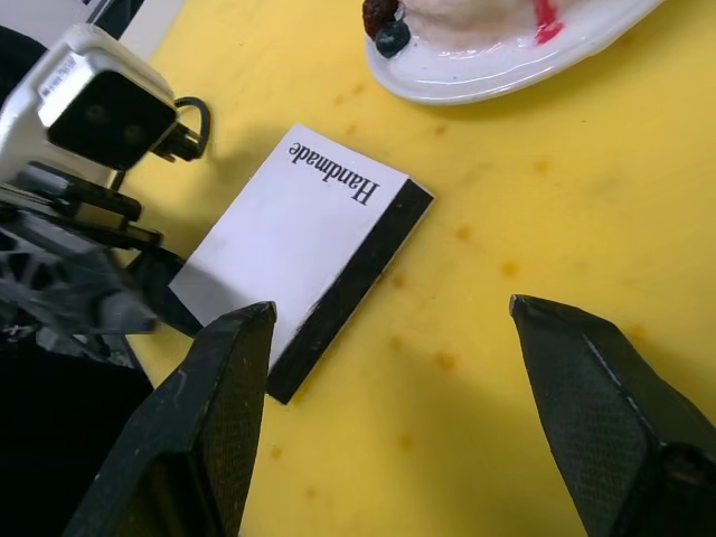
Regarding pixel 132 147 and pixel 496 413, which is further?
pixel 132 147

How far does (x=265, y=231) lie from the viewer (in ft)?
0.566

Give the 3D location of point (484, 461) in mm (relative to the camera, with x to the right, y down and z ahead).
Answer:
(31, 47, 106)

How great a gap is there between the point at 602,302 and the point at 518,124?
0.208ft

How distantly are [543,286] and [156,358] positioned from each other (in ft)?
0.590

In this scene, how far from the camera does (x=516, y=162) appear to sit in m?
0.134

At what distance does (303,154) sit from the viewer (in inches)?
6.96

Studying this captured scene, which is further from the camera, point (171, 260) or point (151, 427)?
point (171, 260)

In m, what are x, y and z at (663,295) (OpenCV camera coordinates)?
(0.070, 0.006, 0.099)

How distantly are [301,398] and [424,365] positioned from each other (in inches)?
1.85

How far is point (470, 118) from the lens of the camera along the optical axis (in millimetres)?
150

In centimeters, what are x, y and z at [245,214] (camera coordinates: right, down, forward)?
(-4.7, -2.2, 18.5)

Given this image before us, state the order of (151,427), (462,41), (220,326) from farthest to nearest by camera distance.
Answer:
(462,41) → (220,326) → (151,427)

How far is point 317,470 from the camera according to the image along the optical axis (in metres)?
0.135

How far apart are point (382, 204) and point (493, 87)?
5.0 cm

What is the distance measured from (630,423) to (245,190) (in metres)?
0.166

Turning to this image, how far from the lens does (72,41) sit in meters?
0.169

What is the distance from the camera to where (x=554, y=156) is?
0.419 feet

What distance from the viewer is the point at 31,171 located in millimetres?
178

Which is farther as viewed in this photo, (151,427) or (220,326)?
(220,326)

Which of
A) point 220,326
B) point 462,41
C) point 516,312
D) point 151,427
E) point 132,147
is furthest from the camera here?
point 132,147

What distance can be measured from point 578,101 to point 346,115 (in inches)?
3.85

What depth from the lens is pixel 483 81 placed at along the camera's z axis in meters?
0.137
